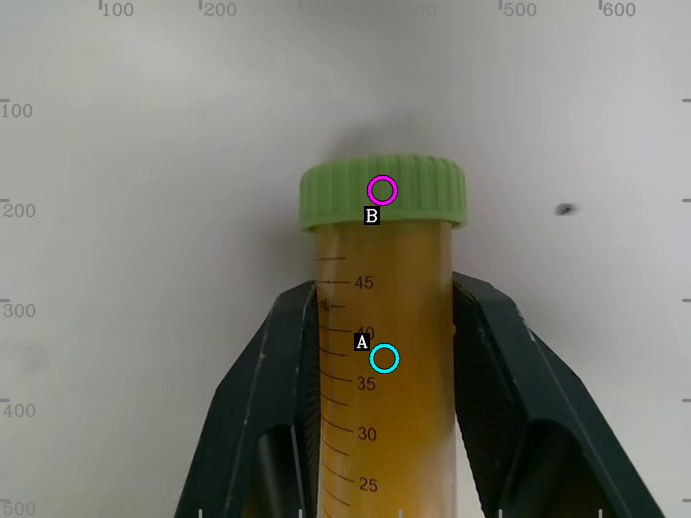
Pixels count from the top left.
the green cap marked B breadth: 12 mm
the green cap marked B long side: 34 mm
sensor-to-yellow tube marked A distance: 80 mm
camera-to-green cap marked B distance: 79 mm
